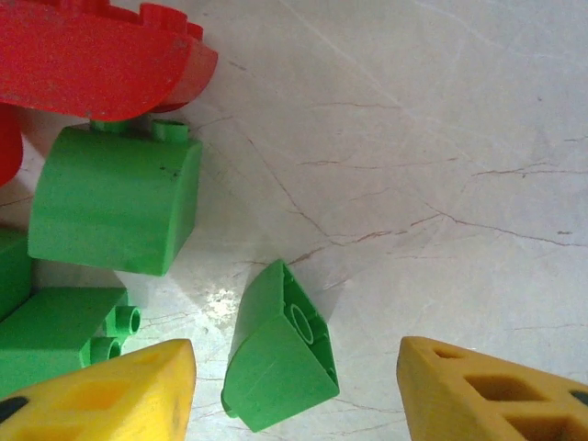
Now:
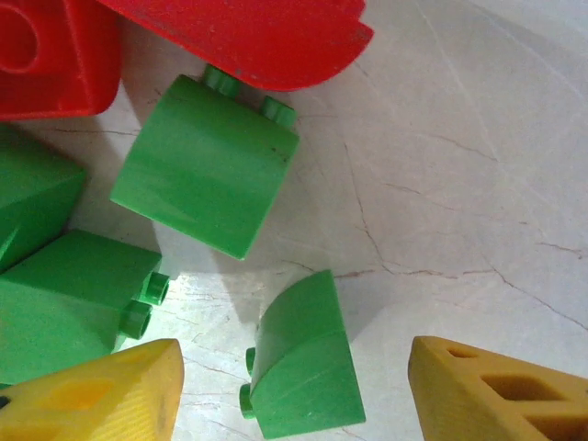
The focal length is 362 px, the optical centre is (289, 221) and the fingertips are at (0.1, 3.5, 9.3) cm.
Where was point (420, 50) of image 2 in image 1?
[284, 28]
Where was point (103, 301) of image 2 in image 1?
[68, 345]
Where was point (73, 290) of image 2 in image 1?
[39, 343]
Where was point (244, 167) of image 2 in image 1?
[137, 193]
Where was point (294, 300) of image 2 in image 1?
[251, 297]
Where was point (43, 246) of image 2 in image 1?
[12, 312]
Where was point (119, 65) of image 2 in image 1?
[21, 133]
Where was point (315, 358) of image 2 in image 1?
[267, 346]
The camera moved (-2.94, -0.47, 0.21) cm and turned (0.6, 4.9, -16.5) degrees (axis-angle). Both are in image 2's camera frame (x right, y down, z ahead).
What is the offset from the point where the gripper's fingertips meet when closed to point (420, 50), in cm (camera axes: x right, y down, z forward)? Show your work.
Same point in image 1: (284, 28)
Lens distortion: small
With the camera's turn undone = (284, 28) rotated by (-0.6, -4.9, 16.5) degrees = (308, 35)
Disparity in x = 308 − 420 = -112 px
Pixels from centre = 308 − 289 = 19 px
Depth = (focal length × move right − pixels from centre × move ahead) ÷ disparity = (362 × (-2.94) − 19 × 0.21) ÷ (-112) = (-1064.28 − 3.99) ÷ (-112) = -1068.27 ÷ (-112) = 9.5 cm
Right of the camera = (x − centre x) × depth ÷ focal length = (420 − 289) × 9.5 ÷ 362 = 3.4 cm
Down from the camera = (y − centre y) × depth ÷ focal length = (50 − 221) × 9.5 ÷ 362 = -4.5 cm
Offset = (right, down, depth) − fingertips = (3.4, -4.5, 9.5) − (0.1, 3.5, 9.3) = (3.3, -8.0, 0.2) cm
Between the fingers? no
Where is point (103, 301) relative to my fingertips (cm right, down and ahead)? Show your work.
Same point in image 1: (68, 345)
Lens distortion: small
With the camera's turn undone = (68, 345) rotated by (-0.6, -4.9, 16.5) degrees = (-7, 280)
Disparity in x = -7 − 103 = -110 px
Pixels from centre = -7 − 289 = -296 px
Depth = (focal length × move right − pixels from centre × move ahead) ÷ disparity = (362 × (-2.94) − (-296) × 0.21) ÷ (-110) = (-1064.28 − (-62.16)) ÷ (-110) = -1002.12 ÷ (-110) = 9.1 cm
Right of the camera = (x − centre x) × depth ÷ focal length = (103 − 289) × 9.1 ÷ 362 = -4.7 cm
Down from the camera = (y − centre y) × depth ÷ focal length = (301 − 221) × 9.1 ÷ 362 = 2.0 cm
Offset = (right, down, depth) − fingertips = (-4.7, 2.0, 9.1) − (0.1, 3.5, 9.3) = (-4.8, -1.5, -0.2) cm
Between the fingers? maybe
